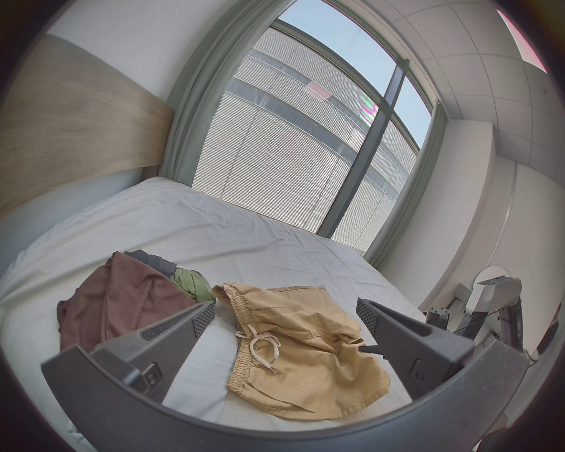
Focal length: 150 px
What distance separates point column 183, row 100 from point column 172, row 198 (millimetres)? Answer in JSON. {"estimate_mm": 674}
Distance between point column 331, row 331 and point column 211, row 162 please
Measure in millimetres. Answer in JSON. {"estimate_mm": 1217}
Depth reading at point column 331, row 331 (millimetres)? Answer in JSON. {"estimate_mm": 348}
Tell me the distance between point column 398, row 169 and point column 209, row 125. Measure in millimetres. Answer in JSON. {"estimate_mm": 2112}
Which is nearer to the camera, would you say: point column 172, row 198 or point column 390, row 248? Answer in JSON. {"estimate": "point column 172, row 198"}
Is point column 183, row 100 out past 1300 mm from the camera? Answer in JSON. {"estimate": false}
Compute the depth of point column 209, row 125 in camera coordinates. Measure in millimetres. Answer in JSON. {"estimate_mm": 860}
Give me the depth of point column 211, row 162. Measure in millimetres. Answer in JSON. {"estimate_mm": 1030}
